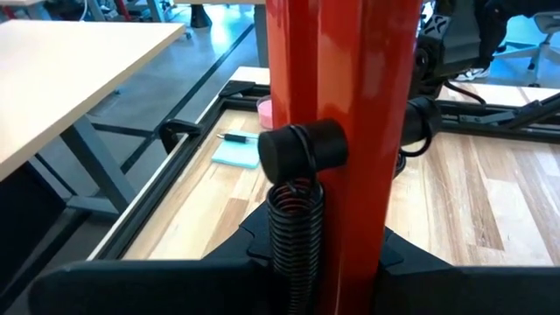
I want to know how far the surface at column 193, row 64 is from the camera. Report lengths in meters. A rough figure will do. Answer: Around 2.52 m.
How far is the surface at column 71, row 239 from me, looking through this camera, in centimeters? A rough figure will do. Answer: Around 129 cm.
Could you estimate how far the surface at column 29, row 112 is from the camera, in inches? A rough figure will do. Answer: Around 24 in.
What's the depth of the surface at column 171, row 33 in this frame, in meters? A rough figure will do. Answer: Around 0.90 m.
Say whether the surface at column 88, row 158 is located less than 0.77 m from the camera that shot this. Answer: No.
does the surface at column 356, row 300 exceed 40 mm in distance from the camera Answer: Yes.
